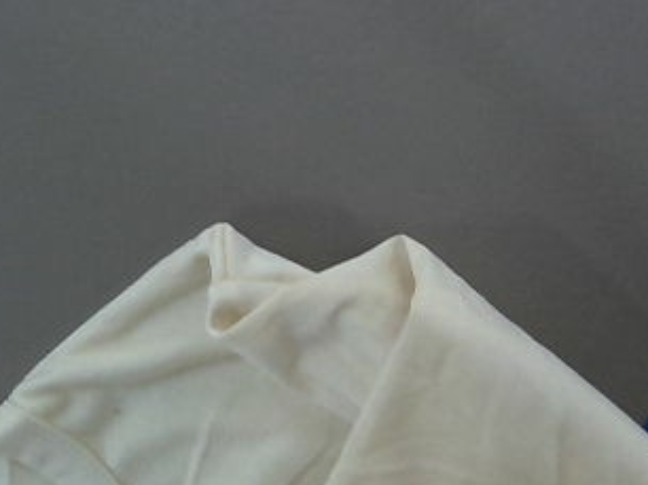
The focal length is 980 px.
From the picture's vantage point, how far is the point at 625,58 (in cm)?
26.6

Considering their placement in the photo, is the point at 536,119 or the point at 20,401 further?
the point at 20,401

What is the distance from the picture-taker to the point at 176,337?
0.294m

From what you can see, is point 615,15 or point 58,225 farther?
point 58,225

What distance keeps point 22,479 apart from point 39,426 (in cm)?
2.0

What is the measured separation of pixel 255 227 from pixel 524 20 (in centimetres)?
9.5

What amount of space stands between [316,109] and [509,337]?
0.267 ft

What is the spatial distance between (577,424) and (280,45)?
0.424ft

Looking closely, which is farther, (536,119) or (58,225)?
(58,225)

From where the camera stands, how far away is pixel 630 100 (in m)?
0.268

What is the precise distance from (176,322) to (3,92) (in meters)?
0.088

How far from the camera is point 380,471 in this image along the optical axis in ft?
0.934

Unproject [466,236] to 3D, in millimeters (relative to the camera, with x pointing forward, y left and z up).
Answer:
(280, -40, 2)

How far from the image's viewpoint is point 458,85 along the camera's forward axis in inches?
10.71

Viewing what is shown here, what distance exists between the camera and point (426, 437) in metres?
0.280

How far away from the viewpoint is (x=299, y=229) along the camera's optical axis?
0.935ft

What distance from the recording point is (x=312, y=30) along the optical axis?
274mm

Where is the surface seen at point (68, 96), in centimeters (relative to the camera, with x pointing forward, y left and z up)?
(28.7, 7.7, 4.4)

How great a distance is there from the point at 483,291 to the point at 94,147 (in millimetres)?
121

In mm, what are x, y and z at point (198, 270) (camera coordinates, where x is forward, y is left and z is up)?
(289, 37, -8)

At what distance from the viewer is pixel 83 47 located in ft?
0.929
